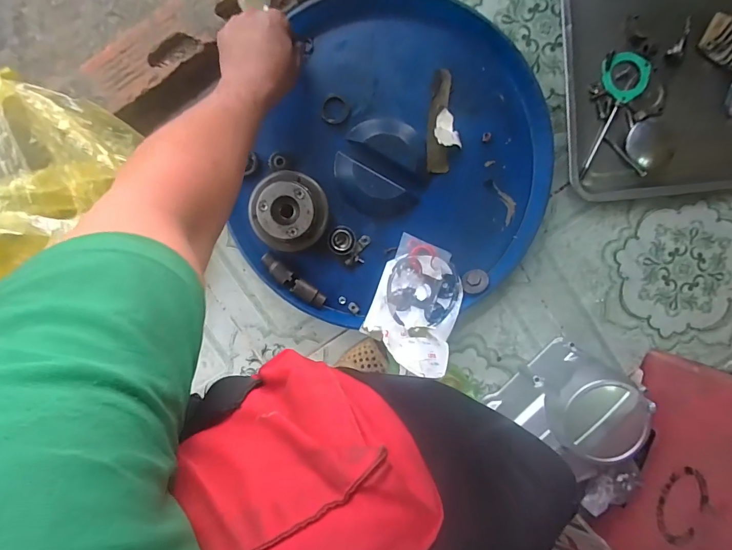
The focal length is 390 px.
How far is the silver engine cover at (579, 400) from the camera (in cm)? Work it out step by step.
Edges: (526, 366), (634, 455)
Actual size ≈ 19.2 cm
Size in the image = √((634 - 526)² + (455 - 366)²) = 140 px
Distance from the camera = focal length × actual size / size in the image = 390 × 19.2 / 140 = 53.5 cm
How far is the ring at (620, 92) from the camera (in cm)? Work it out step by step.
Edges: (626, 51), (626, 104)
Actual size ≈ 7.4 cm
Size in the image = 104 - 51 = 53 px
Distance from the camera = focal length × actual size / size in the image = 390 × 7.4 / 53 = 54.5 cm
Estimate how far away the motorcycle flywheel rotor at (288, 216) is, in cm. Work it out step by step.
Edges: (288, 170), (288, 252)
Actual size ≈ 11.2 cm
Size in the image = 252 - 170 = 82 px
Distance from the camera = focal length × actual size / size in the image = 390 × 11.2 / 82 = 53.3 cm
